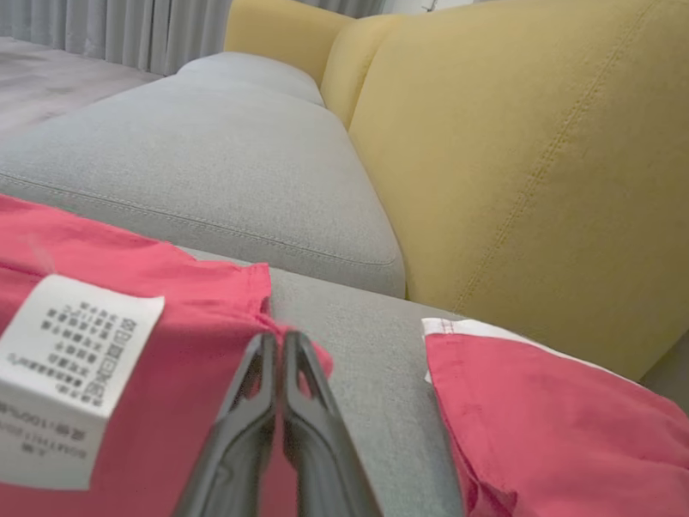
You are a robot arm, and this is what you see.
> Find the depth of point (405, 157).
77.3 cm
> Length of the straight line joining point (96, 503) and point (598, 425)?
22.0 cm
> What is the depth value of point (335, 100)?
167.7 cm
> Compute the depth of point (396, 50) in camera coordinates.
111.1 cm
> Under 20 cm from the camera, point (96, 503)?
Yes
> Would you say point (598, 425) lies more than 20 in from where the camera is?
No
